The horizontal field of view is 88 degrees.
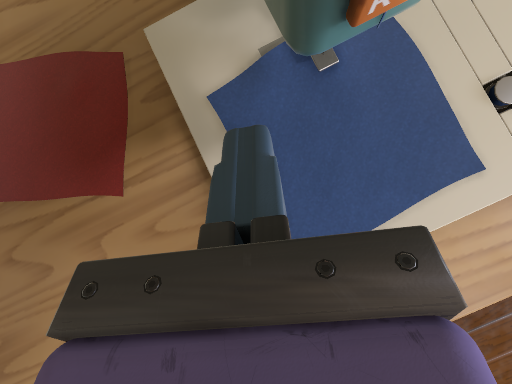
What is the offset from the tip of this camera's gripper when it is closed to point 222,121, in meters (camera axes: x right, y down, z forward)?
(-0.026, -0.041, 0.085)

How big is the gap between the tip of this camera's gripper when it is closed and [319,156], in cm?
9.2

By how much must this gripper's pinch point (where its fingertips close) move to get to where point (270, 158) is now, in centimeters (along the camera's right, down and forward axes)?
(0.7, 0.4, -3.1)

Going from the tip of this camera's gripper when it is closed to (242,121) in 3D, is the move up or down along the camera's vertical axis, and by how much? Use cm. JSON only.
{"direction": "up", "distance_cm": 4.0}

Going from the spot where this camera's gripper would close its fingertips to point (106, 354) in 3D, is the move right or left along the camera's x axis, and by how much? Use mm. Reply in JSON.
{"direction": "left", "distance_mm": 32}

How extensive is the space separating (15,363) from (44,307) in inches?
2.76

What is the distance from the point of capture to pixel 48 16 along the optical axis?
31.7 centimetres

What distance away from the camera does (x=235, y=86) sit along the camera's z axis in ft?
0.707

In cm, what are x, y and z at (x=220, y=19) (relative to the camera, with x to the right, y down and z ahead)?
(-3.0, -14.5, 22.2)

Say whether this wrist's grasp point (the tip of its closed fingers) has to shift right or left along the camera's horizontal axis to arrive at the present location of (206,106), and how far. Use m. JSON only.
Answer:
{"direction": "left", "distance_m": 0.040}

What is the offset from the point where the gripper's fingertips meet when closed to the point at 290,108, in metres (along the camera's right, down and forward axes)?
(0.029, -0.050, 0.081)

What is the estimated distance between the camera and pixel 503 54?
0.199 m

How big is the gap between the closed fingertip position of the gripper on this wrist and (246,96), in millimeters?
103

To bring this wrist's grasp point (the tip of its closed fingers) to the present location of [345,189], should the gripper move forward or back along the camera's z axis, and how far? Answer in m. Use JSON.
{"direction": "forward", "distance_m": 0.072}

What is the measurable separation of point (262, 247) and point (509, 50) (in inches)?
10.25

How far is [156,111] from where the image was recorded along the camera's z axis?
0.297 metres

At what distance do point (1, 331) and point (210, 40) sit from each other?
0.388 metres

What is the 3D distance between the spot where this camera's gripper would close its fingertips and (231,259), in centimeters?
7.2

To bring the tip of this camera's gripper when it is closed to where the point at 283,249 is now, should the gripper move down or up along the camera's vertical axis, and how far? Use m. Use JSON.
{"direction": "down", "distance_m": 0.031}

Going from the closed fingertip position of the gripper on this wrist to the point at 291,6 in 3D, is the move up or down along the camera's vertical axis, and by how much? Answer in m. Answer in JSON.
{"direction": "up", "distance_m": 0.051}
